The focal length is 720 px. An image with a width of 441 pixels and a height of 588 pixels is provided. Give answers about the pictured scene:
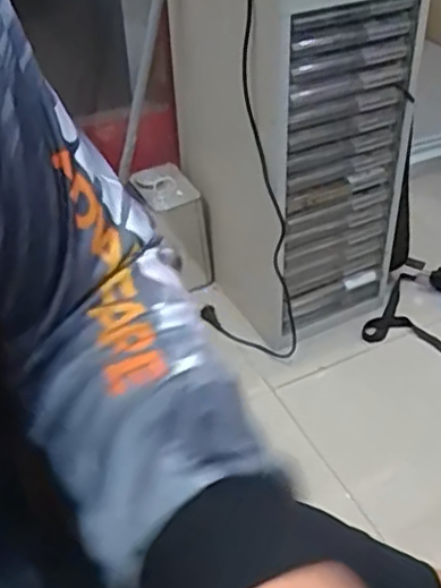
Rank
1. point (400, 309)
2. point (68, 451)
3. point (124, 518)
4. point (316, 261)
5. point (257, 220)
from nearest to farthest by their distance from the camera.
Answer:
point (124, 518) < point (68, 451) < point (257, 220) < point (316, 261) < point (400, 309)

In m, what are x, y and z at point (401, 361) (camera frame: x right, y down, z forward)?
(0.383, 0.144, 1.484)

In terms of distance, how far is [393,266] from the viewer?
157.6cm

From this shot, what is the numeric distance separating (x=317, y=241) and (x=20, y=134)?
1.130 metres

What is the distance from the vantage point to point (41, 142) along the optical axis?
301mm

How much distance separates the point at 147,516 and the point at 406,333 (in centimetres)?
129.8

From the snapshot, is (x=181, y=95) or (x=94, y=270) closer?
(x=94, y=270)

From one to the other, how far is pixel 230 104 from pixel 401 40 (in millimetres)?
302

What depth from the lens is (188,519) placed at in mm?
298

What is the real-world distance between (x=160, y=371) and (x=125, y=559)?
7.9 cm

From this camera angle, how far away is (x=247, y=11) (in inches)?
43.11

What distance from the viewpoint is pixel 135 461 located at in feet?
0.942

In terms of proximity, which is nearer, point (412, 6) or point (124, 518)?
point (124, 518)

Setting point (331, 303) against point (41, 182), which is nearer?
point (41, 182)

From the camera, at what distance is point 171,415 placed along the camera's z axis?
296 mm

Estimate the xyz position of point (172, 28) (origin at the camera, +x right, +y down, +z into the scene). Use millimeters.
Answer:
(-83, -482, 1340)

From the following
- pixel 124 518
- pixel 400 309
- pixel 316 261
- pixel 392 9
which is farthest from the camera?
pixel 400 309

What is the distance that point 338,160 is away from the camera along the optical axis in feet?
4.154

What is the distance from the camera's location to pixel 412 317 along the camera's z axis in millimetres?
1532

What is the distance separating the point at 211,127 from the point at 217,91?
70 millimetres

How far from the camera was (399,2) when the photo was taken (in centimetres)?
112.8

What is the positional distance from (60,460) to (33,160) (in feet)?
0.418

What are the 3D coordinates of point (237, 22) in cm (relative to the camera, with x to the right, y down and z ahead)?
(2.9, -41.7, 112.0)
